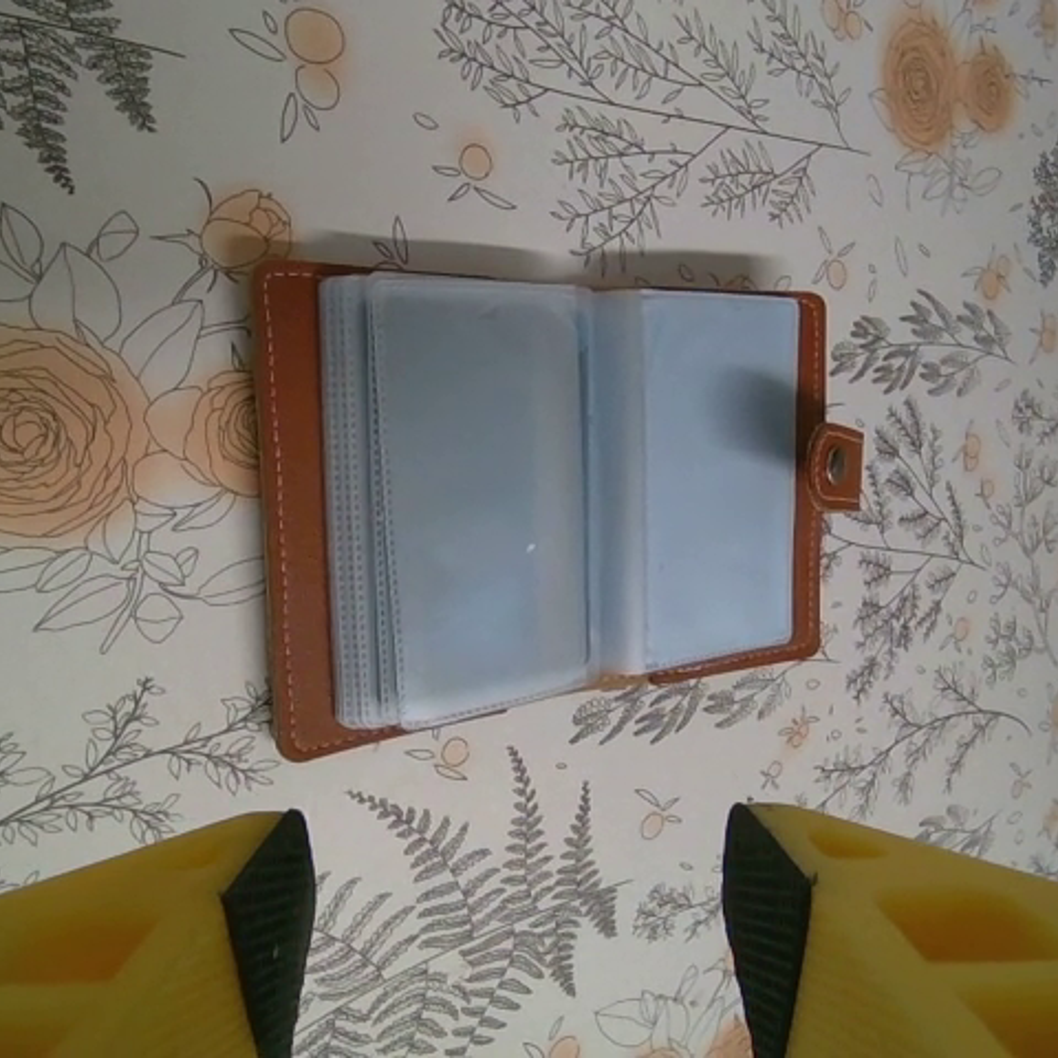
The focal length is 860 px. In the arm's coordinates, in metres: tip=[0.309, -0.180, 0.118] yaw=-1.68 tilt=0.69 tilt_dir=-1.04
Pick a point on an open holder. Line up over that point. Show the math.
Open holder: pixel (538, 541)
Spot straight below the gripper: (244, 670)
Offset right in the image ≈ 0.065 m
Offset up in the image ≈ 0.025 m
Image right, in the arm's axes = (cos(yaw), sin(yaw)) = (cos(-1.68), sin(-1.68)) = (-0.109, -0.994)
Image up, in the arm's axes = (-sin(yaw), cos(yaw)) = (0.994, -0.109)
Move = offset right * image right + offset up * image up = 0.065 * (-0.109, -0.994) + 0.025 * (0.994, -0.109) = (0.018, -0.067) m
Goal = tip + move = (0.309, -0.180) + (0.018, -0.067) = (0.327, -0.247) m
Length of the move = sqrt(0.018^2 + (-0.067)^2) = 0.069 m
Lined up already (within 0.02 m)? 0.069 >= 0.02, so no
